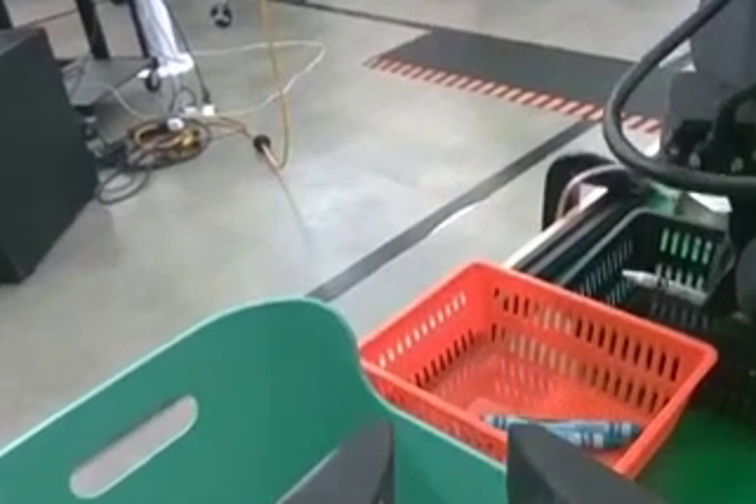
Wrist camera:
how far to strafe and how far to raise or lower to aim at the teal bin at (133, 491)
Reply in plain English. Answer: Getting the TCP in line with the teal bin at (133, 491) takes 0.114 m left and 0.118 m down.
With 0.5 m more along my pointing direction, would I still be short of the orange bin at (531, 363)? Answer: No.
The orange bin at (531, 363) sits on which side of the fingers, left or right? Reply in plain English. Answer: Compared with the jaws, the orange bin at (531, 363) is off to the right.
Along the approach axis only, how far from the fingertips to the teal bin at (133, 491)? Reply in plain English. Answer: The axial distance from the jaws to the teal bin at (133, 491) is 0.176 m.
